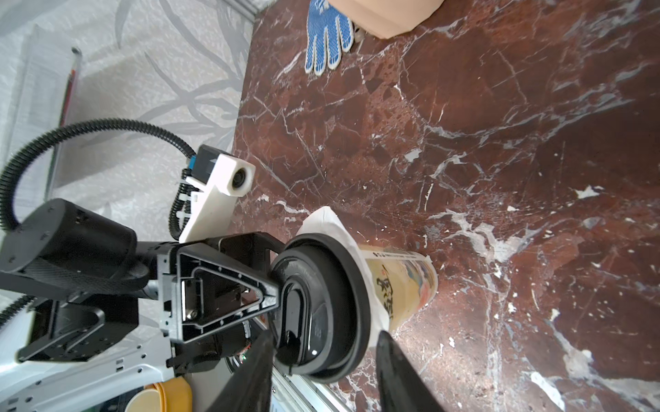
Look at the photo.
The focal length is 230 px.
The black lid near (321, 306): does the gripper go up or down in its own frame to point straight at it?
You'd move down.
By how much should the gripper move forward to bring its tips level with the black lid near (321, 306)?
I'd say 34mm.
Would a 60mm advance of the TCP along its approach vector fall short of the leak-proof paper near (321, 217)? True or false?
true
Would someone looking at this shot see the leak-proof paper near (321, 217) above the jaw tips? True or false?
True.
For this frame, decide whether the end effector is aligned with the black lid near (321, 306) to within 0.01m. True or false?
false
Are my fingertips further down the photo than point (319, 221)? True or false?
True.
